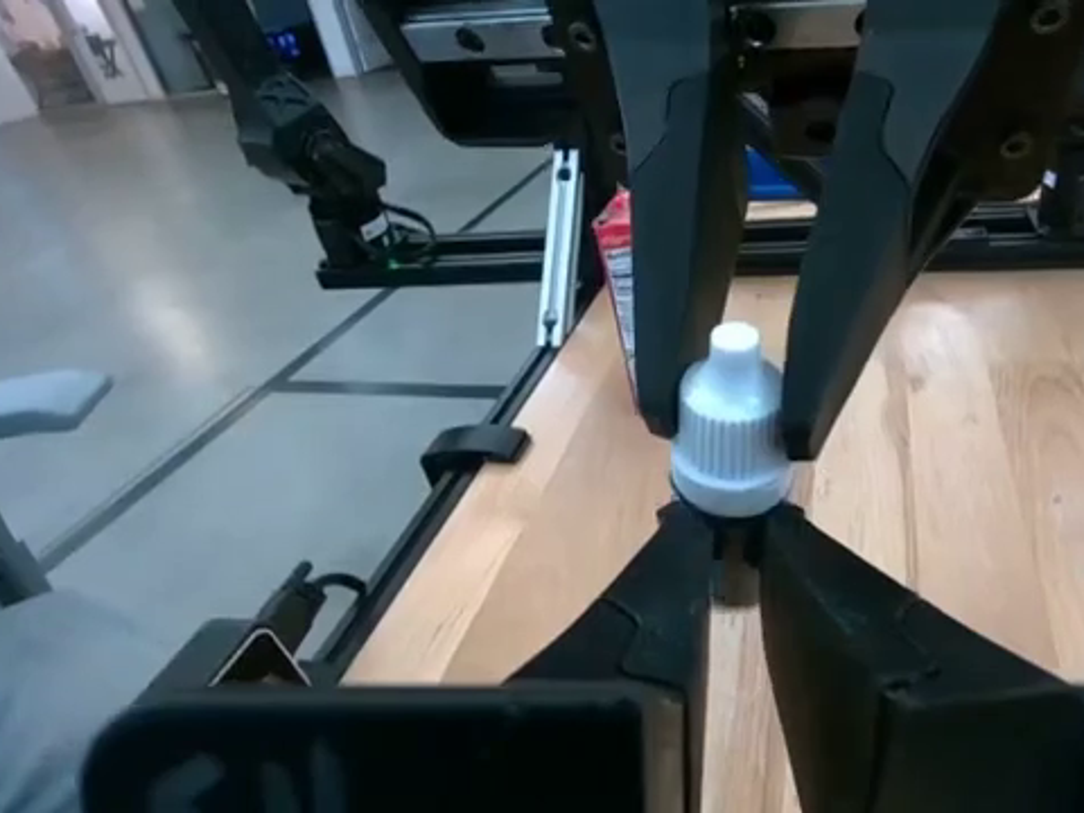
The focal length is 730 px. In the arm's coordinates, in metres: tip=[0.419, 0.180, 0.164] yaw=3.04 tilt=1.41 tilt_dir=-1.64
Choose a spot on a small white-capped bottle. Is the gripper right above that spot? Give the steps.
Small white-capped bottle: pixel (730, 425)
Going straight down, the gripper lands at: (725, 534)
Error right in the picture ≈ 0.003 m
Error up in the picture ≈ -0.007 m, after correcting for the viewing angle (in raw pixels, the point is above the landing spot)
Picture right, in the arm's axes = (cos(yaw), sin(yaw)) = (cos(3.04), sin(3.04)) = (-0.995, 0.101)
Picture up, in the arm's axes = (-sin(yaw), cos(yaw)) = (-0.101, -0.995)
Move = error right × picture right + error up × picture up = 0.003 × (-0.995, 0.101) + (-0.007) × (-0.101, -0.995) = (-0.002, 0.007) m
Goal = tip + move = (0.419, 0.180) + (-0.002, 0.007) = (0.417, 0.187) m
Distance to move = √((-0.002)² + 0.007²) = 0.007 m
Lined up (within 0.02 m)? 0.007 < 0.02, so yes
